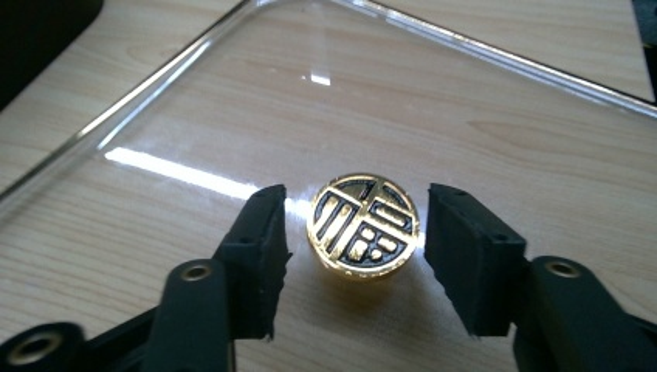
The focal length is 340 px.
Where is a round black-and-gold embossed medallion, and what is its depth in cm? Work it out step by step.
Pixel: (363, 223)
Edge pixels: (307, 227), (417, 227)
Span in the image = 417 - 307 = 110 px
Real span ≈ 2.8 cm
Distance from the camera = focal length * real span / span in the image = 340 * 2.8 / 110 = 8.7 cm
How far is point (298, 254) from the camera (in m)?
0.123
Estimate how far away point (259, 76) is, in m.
0.168
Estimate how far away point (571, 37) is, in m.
0.178
